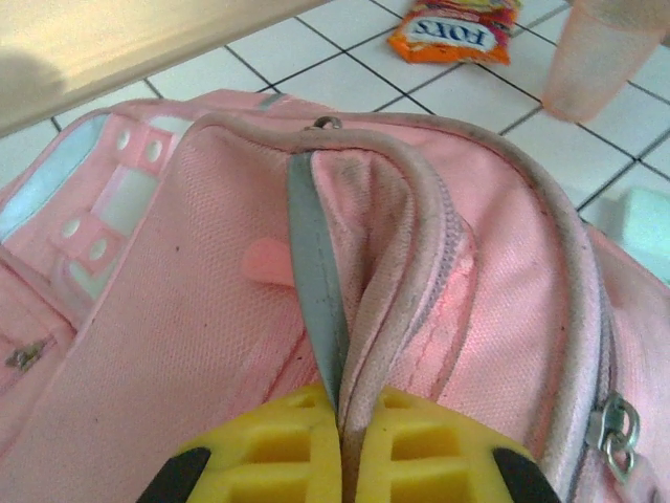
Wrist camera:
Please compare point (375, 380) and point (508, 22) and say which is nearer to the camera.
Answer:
Point (375, 380) is closer.
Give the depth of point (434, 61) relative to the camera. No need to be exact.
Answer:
449 millimetres, roughly.
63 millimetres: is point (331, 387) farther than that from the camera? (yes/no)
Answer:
Yes
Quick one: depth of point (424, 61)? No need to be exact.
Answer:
That's 451 millimetres.
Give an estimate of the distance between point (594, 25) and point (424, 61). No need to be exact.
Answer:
Around 165 millimetres.
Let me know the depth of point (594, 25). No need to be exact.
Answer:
Its depth is about 331 millimetres.
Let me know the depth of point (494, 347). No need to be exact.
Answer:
Point (494, 347) sits about 96 millimetres away.
